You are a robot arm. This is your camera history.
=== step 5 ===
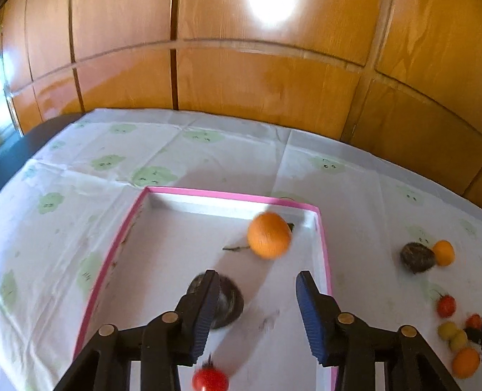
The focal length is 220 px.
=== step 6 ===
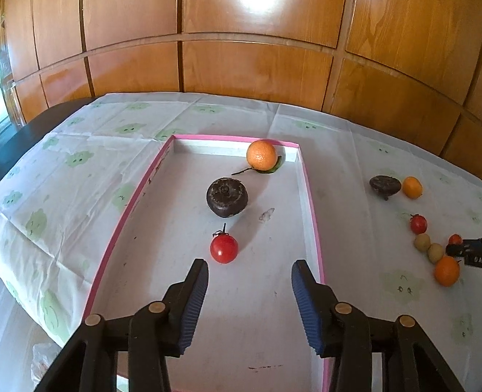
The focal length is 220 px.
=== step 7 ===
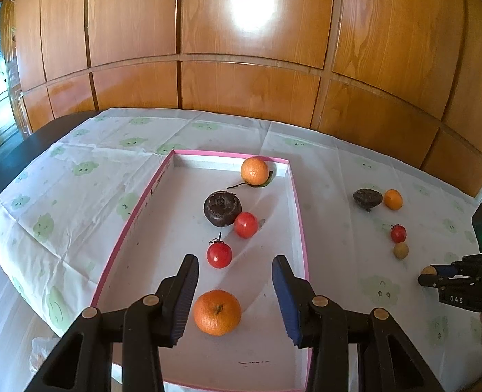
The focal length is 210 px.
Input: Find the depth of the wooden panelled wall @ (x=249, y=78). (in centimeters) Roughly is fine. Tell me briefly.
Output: It's 47 cm away.
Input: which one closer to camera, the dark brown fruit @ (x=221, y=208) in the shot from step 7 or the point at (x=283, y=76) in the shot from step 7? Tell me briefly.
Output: The dark brown fruit @ (x=221, y=208) in the shot from step 7.
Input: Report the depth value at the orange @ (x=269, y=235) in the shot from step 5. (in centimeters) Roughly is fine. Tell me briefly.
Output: That's 18 cm.
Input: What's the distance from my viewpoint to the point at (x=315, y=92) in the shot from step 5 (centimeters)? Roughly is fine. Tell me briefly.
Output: 36 cm from the camera.
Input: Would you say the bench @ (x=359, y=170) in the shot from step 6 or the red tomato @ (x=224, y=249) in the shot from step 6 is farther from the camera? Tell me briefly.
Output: I think the bench.
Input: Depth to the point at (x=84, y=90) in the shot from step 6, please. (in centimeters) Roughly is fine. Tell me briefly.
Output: 59 cm from the camera.
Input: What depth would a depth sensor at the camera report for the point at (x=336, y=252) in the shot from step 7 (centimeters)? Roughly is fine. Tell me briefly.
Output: Around 24 cm.
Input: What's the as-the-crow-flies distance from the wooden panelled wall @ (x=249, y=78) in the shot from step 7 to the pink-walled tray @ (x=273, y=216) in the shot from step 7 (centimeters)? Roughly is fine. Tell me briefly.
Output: That's roughly 38 cm.
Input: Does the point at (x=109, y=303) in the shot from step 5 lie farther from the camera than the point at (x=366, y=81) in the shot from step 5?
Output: No.
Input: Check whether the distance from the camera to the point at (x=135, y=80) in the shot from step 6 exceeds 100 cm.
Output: No.
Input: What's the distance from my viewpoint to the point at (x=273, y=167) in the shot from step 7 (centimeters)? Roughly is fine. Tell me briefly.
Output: Approximately 32 cm.
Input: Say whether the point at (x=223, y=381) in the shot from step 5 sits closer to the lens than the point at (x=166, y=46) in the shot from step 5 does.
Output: Yes.
